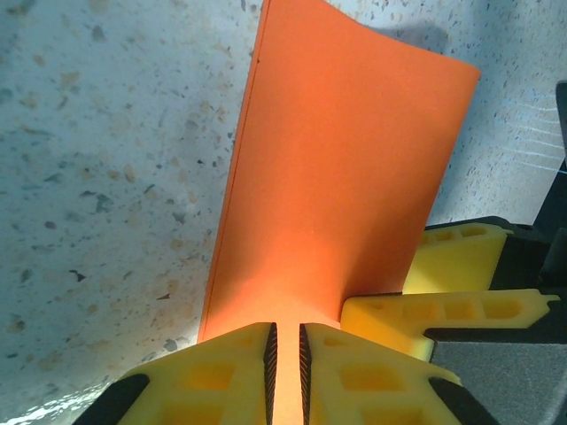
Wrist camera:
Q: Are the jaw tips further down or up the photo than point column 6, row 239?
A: down
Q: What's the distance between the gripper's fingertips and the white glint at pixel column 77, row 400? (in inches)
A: 2.0
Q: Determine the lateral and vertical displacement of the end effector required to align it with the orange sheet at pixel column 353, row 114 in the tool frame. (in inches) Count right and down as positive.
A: 0.7, -2.0
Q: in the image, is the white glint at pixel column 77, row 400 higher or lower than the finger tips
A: lower
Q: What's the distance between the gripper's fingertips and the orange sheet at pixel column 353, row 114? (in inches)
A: 2.6
